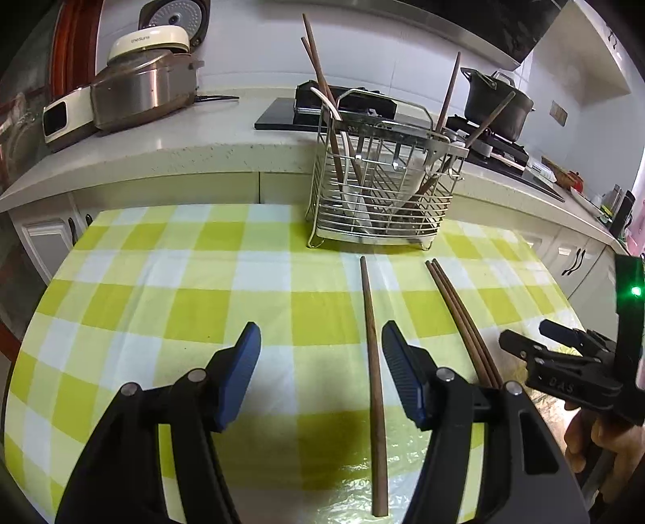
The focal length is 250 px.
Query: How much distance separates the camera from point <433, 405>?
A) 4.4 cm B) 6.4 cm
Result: B) 6.4 cm
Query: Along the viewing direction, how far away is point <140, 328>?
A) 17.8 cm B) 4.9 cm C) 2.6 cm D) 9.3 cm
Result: A) 17.8 cm
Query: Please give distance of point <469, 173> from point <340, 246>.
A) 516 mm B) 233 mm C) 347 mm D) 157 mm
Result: B) 233 mm
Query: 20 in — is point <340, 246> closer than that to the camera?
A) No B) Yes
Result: B) Yes
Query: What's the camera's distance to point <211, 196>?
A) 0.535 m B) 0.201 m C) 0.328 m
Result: C) 0.328 m
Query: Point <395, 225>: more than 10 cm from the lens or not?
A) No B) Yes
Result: B) Yes
